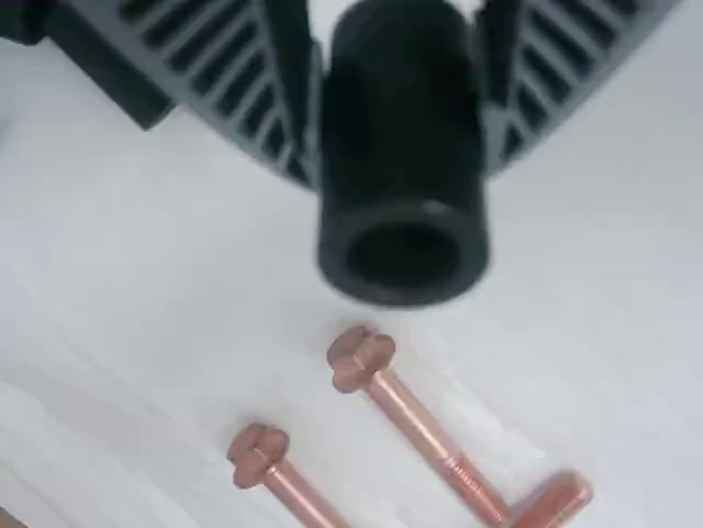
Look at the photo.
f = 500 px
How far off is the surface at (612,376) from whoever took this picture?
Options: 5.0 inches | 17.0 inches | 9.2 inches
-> 9.2 inches
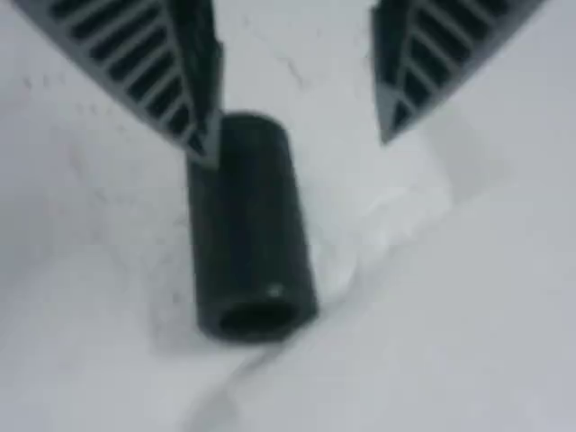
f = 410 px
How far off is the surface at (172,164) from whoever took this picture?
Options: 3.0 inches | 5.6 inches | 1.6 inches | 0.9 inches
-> 5.6 inches
